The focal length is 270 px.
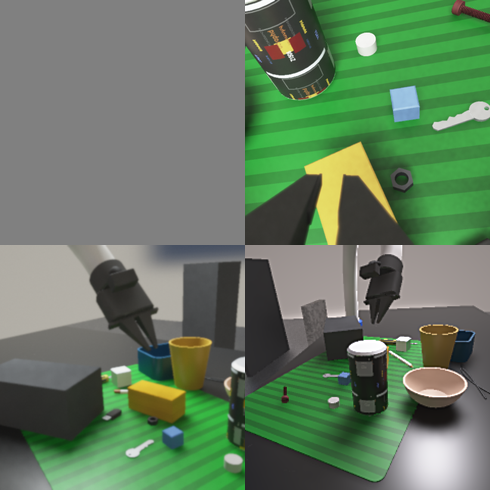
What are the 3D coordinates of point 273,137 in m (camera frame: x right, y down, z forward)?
(-0.090, 0.015, 0.262)

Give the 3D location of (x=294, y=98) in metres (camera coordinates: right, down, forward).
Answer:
(-0.073, -0.024, 0.273)

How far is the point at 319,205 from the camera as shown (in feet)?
0.589

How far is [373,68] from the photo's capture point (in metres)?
0.285

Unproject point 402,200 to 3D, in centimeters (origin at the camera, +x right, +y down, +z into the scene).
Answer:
(2.8, 6.1, 21.6)

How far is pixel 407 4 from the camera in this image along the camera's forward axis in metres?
0.324

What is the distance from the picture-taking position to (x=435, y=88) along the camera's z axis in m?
0.262

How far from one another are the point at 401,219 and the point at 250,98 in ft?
0.652

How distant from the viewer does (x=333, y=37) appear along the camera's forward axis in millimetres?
316

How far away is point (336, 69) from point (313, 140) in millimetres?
84

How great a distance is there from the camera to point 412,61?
0.282 m

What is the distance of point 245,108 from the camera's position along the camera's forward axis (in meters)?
0.285

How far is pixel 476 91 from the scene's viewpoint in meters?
0.254

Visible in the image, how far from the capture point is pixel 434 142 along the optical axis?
23.6cm

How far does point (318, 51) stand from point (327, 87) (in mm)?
49
